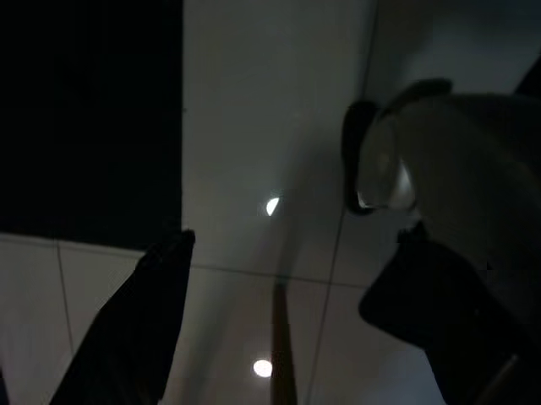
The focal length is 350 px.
How far from the camera would you say the point at 293,245 is?
(A) 67.1 centimetres (B) 121.0 centimetres (C) 217.9 centimetres (D) 392.7 centimetres
A

How far away does the point at 340,84 sit from the point where this was shot?
(A) 14.3 centimetres (B) 22.5 centimetres (C) 55.7 centimetres (D) 35.4 centimetres
C

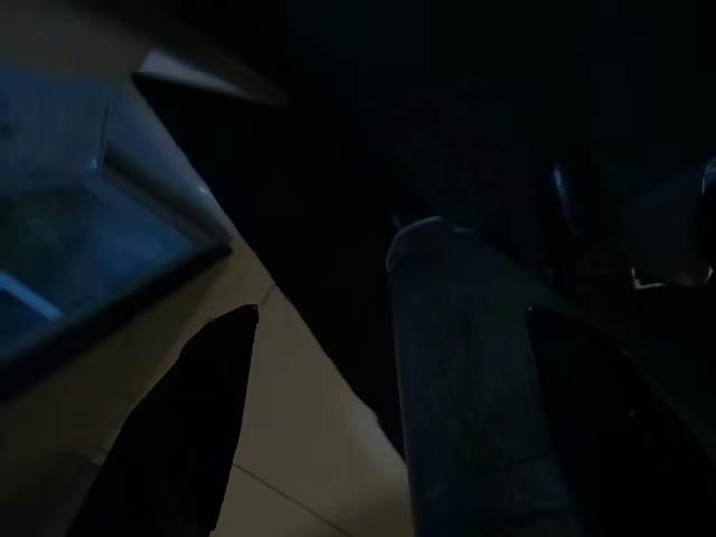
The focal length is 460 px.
How far from the camera would you say the point at 543,316 is?
(A) 18.9 centimetres (B) 10.4 centimetres (C) 5.7 centimetres
B

How far away does the point at 455,128 sit from the point where this was shot?
(A) 64.3 centimetres (B) 139.0 centimetres
A

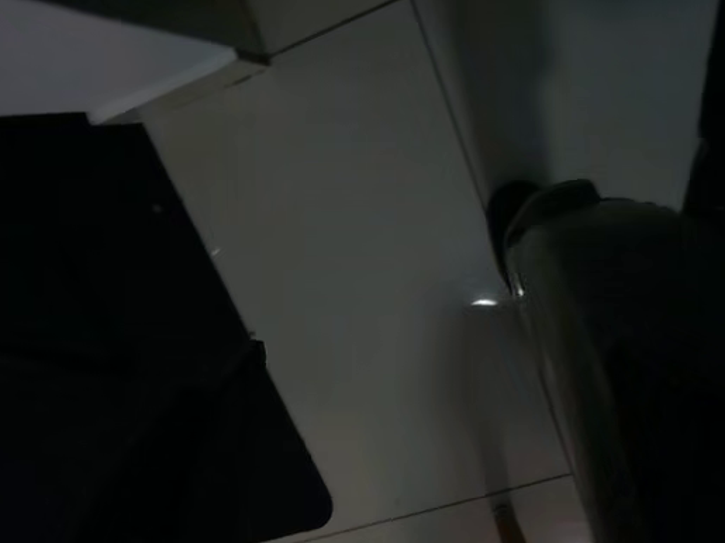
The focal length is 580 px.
How far from the camera would you say the point at 482,113 is?
(A) 56.9 centimetres (B) 575.9 centimetres (C) 266.3 centimetres (D) 123.1 centimetres
A

How far away does the point at 493,386 sit from the point where this was shot?
(A) 133.5 centimetres (B) 16.5 centimetres (C) 33.1 centimetres (D) 66.5 centimetres
D

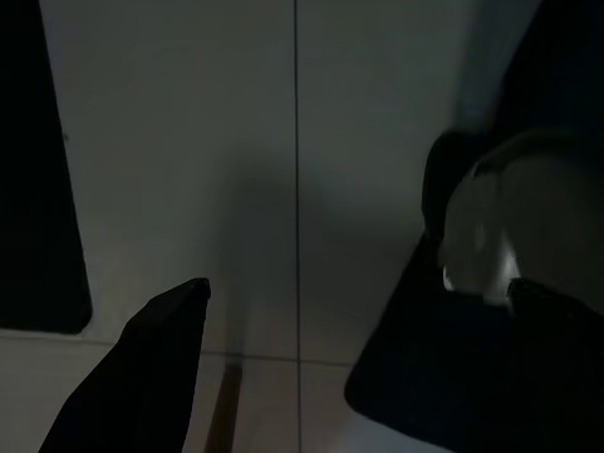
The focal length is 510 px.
How far from the camera would you say the point at 122,200 is?
(A) 67.7 centimetres (B) 139.1 centimetres
A

How far away does the point at 379,82 sit from the point where this was shot?
(A) 89.6 centimetres (B) 139.3 centimetres (C) 37.1 centimetres (D) 57.6 centimetres
D

